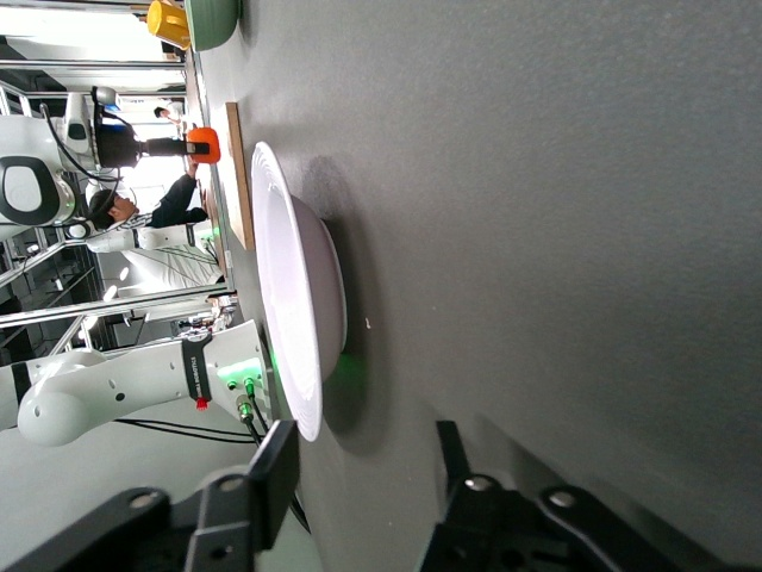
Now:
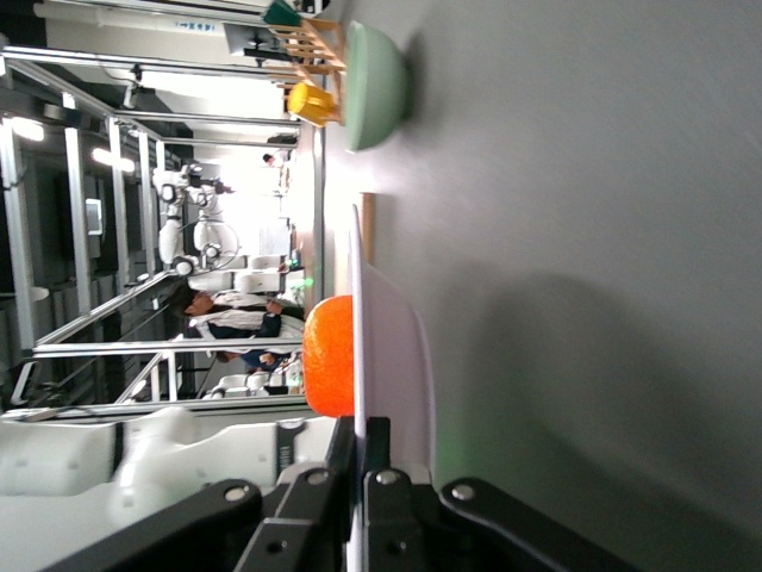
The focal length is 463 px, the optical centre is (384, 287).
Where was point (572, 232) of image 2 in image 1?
[317, 51]
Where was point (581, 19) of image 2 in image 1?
out of view
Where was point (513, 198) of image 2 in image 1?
[294, 44]
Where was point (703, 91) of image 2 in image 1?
out of view
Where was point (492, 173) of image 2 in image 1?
[283, 31]
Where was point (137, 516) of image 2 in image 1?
[53, 432]
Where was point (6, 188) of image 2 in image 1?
out of view
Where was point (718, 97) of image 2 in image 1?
out of view
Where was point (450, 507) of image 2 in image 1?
on the gripper
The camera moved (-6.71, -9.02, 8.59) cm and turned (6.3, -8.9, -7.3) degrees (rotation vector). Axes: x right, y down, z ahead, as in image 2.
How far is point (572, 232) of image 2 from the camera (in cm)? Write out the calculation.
Match in image 1: (317, 51)
Lens distortion: small
With the camera's turn undone = (317, 51) rotated by (-6.3, 8.9, 7.3) degrees = (416, 111)
Shift in x = 416 - 572 = -156 px
Pixels from centre = 416 - 384 = 32 px
Depth = (focal length * move right - pixels from centre * move ahead) / shift = (463 * (-6.71) - 32 * 8.59) / (-156) = (-3106.73 - 274.88) / (-156) = -3381.61 / (-156) = 21.7 cm
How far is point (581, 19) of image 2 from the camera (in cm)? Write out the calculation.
Match in image 1: out of view, so can't triangulate
Estimated depth ~ 20.5 cm
